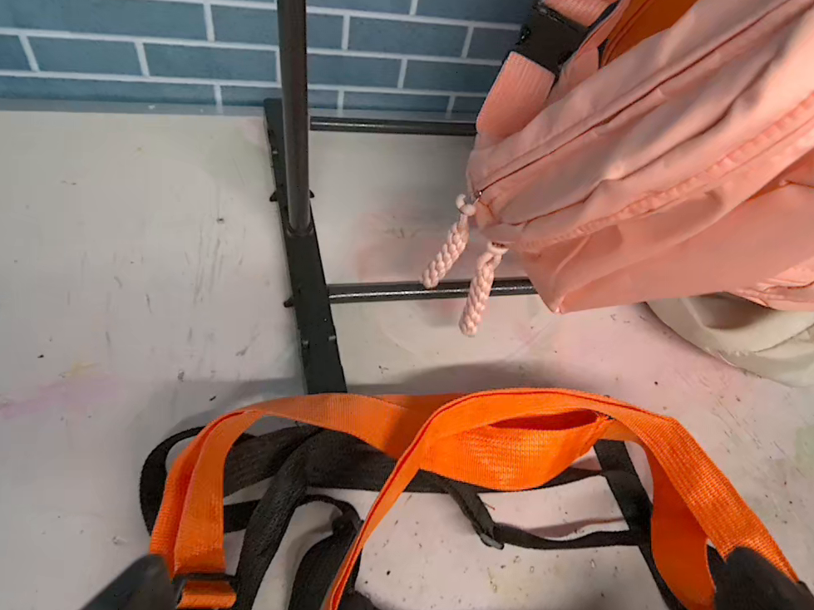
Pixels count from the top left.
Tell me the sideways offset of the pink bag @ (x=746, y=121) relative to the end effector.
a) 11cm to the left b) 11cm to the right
b) 11cm to the right
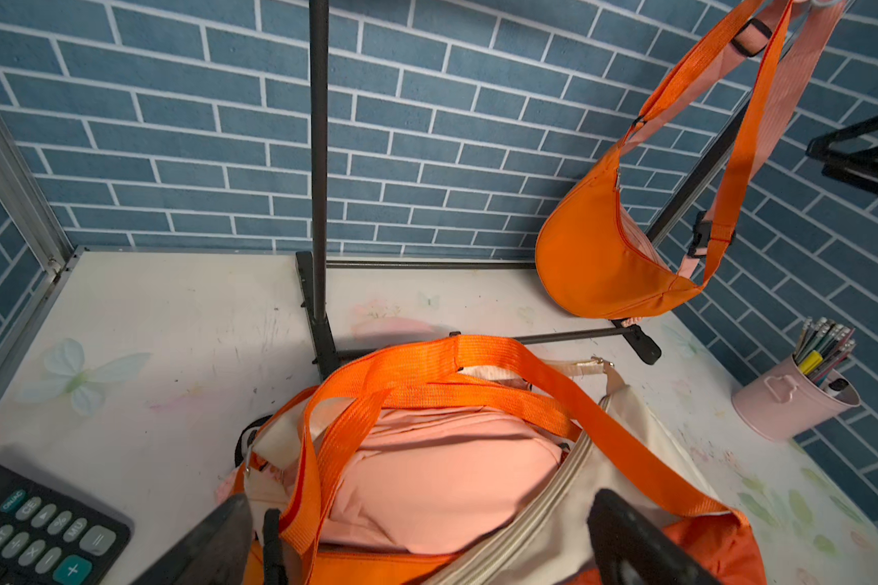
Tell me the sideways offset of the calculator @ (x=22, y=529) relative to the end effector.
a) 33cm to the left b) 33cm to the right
a) 33cm to the left
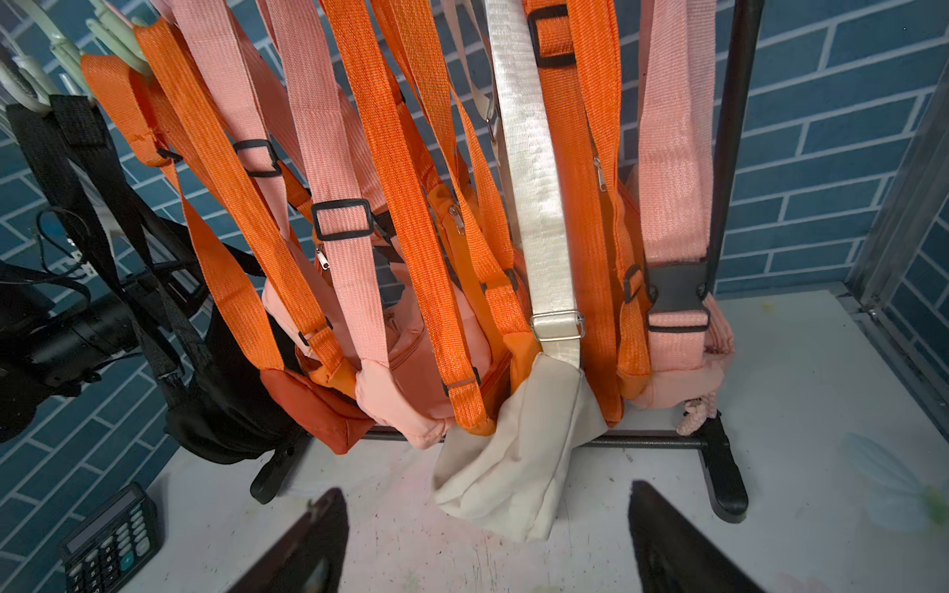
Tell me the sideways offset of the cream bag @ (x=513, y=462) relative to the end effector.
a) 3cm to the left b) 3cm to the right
b) 3cm to the right
